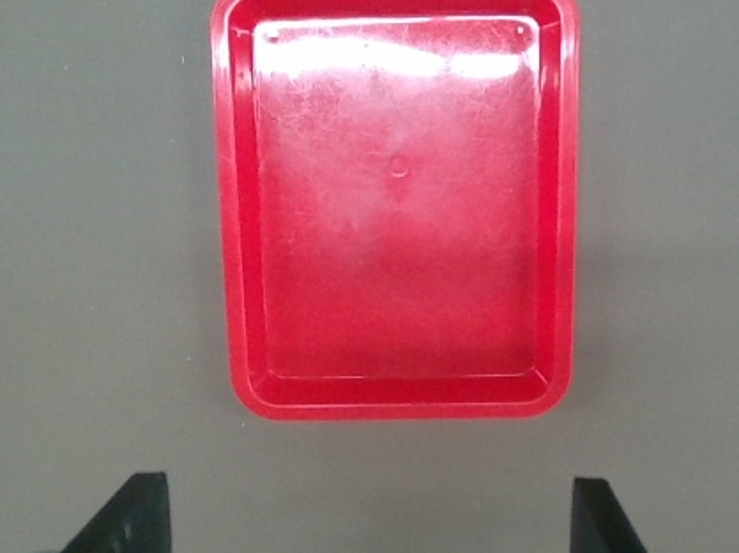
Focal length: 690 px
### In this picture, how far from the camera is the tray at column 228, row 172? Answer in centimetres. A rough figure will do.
about 51 cm

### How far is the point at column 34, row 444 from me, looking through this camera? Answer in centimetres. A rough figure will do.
about 60 cm

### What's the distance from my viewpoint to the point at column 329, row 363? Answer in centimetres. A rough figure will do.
about 57 cm

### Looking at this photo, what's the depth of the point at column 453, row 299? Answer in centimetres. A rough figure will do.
about 55 cm

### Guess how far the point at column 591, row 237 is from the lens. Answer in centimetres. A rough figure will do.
about 53 cm

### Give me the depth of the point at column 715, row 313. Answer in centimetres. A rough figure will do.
about 54 cm

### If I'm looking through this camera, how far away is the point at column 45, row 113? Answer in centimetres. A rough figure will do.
about 55 cm

